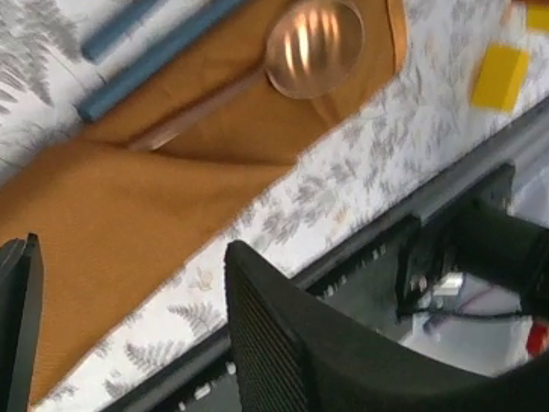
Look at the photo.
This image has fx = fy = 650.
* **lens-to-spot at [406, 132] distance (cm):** 47.9
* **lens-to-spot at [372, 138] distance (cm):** 44.2
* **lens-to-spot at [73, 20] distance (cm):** 22.2
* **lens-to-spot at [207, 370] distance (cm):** 37.8
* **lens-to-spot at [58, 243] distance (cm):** 22.6
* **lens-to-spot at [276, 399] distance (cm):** 9.4
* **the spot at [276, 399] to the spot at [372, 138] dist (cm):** 36.0
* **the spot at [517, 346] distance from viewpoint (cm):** 79.0
